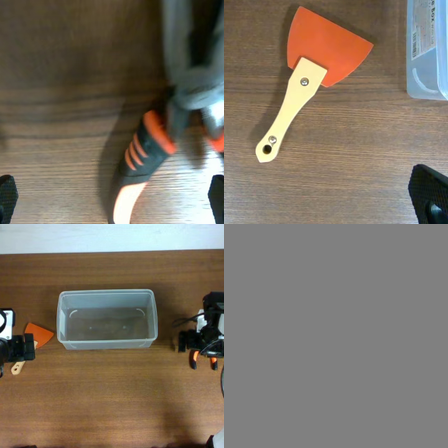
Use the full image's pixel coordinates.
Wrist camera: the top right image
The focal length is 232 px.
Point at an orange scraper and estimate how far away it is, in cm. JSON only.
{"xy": [312, 89], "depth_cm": 26.4}
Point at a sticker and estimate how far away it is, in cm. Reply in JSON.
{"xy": [421, 11], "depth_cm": 22.6}
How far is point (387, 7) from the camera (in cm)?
28.1
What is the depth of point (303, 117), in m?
0.278
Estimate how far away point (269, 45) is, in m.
0.285
